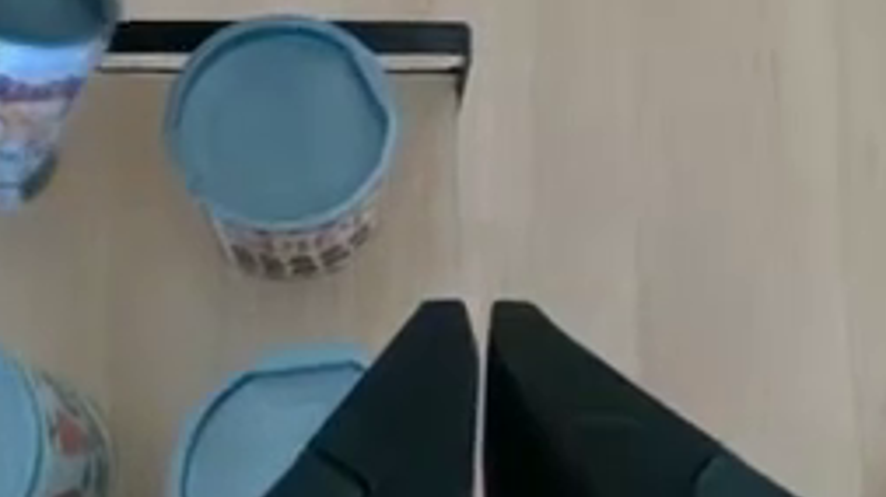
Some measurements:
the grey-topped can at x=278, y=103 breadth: 6.2 centimetres.
